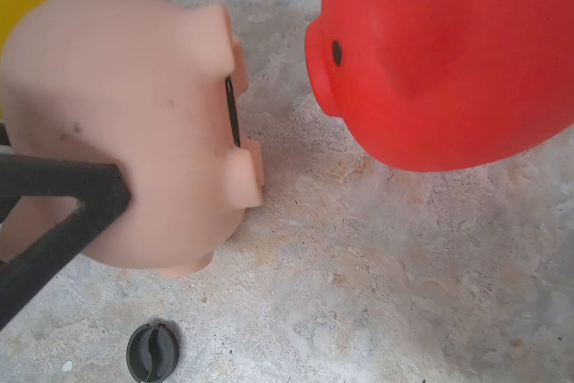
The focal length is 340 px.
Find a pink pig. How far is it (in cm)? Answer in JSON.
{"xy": [118, 65], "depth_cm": 11.6}
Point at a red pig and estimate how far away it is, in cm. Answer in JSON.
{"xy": [479, 29], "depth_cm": 9.5}
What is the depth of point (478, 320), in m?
0.17
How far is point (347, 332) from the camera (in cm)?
19.0
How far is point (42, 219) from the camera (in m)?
0.13
